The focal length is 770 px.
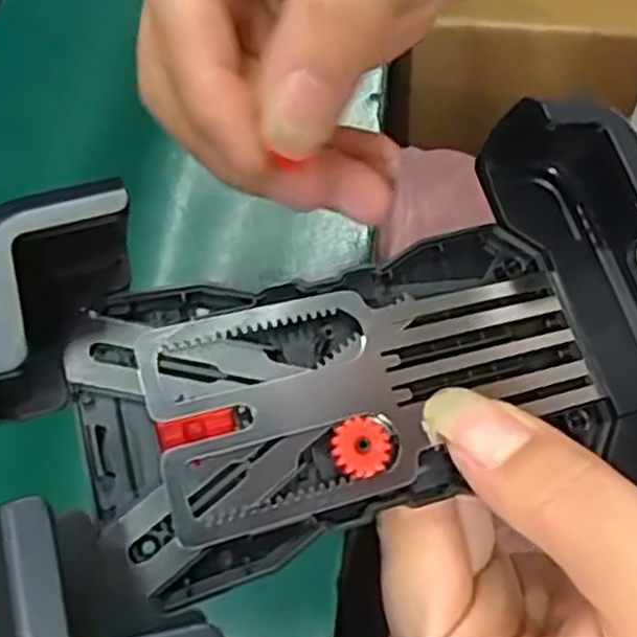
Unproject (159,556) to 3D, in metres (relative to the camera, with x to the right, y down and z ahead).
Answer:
(-0.029, 0.043, 0.143)

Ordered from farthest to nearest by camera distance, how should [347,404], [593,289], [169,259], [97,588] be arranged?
[169,259] → [593,289] → [347,404] → [97,588]

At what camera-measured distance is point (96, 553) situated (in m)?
0.14

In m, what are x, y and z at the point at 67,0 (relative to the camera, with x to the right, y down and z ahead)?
(-0.132, -0.167, 0.394)

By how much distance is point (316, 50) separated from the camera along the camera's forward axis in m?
0.15

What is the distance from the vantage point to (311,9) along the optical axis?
155 millimetres

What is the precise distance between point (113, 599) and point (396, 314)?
0.260 feet

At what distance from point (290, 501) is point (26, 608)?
0.176ft

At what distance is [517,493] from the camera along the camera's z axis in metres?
0.15

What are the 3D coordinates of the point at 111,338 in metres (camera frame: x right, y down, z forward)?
(-0.042, 0.004, 0.155)

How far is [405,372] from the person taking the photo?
164 mm

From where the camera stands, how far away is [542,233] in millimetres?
186

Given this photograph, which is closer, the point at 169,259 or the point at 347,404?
the point at 347,404

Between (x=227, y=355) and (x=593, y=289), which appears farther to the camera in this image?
(x=593, y=289)

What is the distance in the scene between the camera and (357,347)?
16.4 centimetres

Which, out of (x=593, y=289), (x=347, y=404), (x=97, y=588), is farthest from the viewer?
(x=593, y=289)

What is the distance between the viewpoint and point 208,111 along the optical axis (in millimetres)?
158

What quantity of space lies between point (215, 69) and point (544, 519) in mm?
110

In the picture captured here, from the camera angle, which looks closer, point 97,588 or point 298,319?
point 97,588

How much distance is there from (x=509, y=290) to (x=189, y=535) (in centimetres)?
8.8

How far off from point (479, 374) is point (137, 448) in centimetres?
7.3

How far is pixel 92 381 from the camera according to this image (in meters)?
0.15
